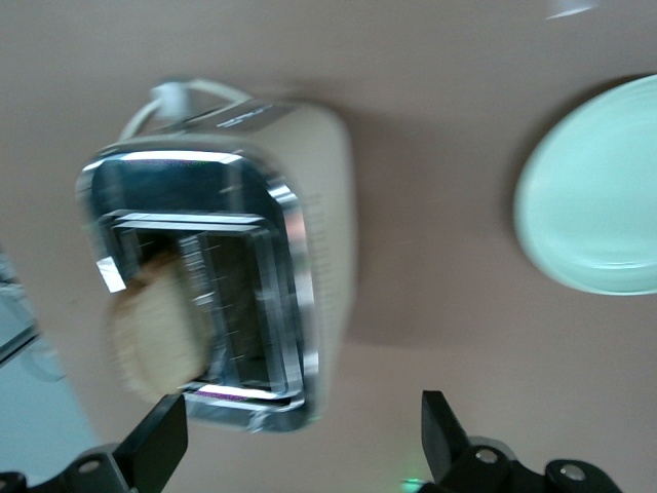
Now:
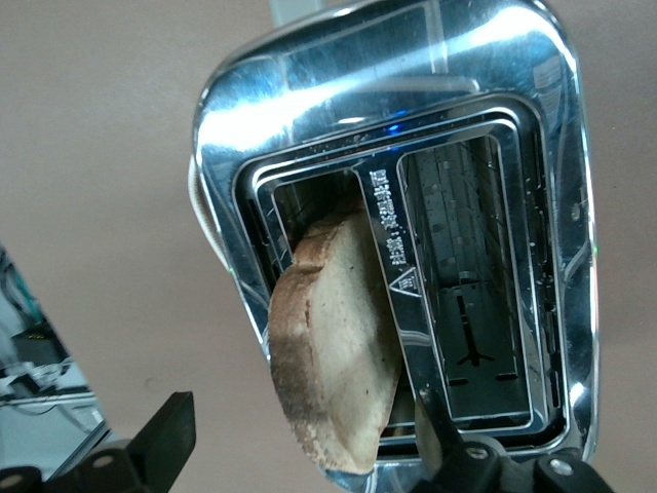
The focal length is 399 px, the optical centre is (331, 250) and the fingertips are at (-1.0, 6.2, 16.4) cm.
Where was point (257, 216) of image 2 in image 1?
[118, 238]
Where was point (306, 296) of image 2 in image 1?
[132, 300]
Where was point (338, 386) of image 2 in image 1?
[150, 351]
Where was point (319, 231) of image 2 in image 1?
[160, 256]
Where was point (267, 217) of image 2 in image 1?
[124, 241]
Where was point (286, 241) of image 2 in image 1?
[135, 258]
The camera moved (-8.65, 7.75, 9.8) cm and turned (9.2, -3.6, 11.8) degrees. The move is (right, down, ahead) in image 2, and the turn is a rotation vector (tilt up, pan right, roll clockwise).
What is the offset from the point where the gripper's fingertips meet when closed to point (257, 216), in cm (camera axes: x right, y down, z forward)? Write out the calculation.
Same point in image 1: (118, 238)
Lens distortion: small
With the camera's turn undone = (118, 238) rotated by (-9.2, 3.6, -11.8) degrees = (154, 342)
Parallax in y = 342 - 216 = 126 px
Pixels from centre = 342 - 250 = 92 px
Depth = (focal length · move down - pixels from centre · move ahead) / parallax = (399 · 7.75 - 92 · 9.8) / 126 = (3092.25 - 901.6) / 126 = 2190.65 / 126 = 17.4 cm
Right of the camera = (x - centre x) · depth / focal length = (257 - 331) · 17.4 / 399 = -3.2 cm
Down from the camera = (y - centre y) · depth / focal length = (216 - 250) · 17.4 / 399 = -1.5 cm
Offset = (right, down, depth) - fingertips = (-3.2, -1.5, 17.4) - (-1.0, 6.2, 16.4) = (-2.2, -7.7, 1.0) cm
Would closing now pinch that exact spot? no
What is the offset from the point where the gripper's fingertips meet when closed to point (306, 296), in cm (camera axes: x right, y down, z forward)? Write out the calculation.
Same point in image 1: (132, 300)
Lens distortion: small
With the camera's turn undone = (132, 300) rotated by (-9.2, 3.6, -11.8) degrees = (176, 402)
Parallax in x = 176 - 306 = -130 px
Pixels from centre = 176 - 331 = -155 px
Depth = (focal length · move right - pixels from centre · move ahead) / parallax = (399 · (-8.65) - (-155) · 9.8) / (-130) = (-3451.35 - (-1519)) / (-130) = -1932.35 / (-130) = 14.9 cm
Right of the camera = (x - centre x) · depth / focal length = (306 - 331) · 14.9 / 399 = -0.9 cm
Down from the camera = (y - centre y) · depth / focal length = (296 - 250) · 14.9 / 399 = 1.7 cm
Offset = (right, down, depth) - fingertips = (-0.9, 1.7, 14.9) - (-1.0, 6.2, 16.4) = (0.1, -4.5, -1.5) cm
Would closing now pinch that exact spot? no
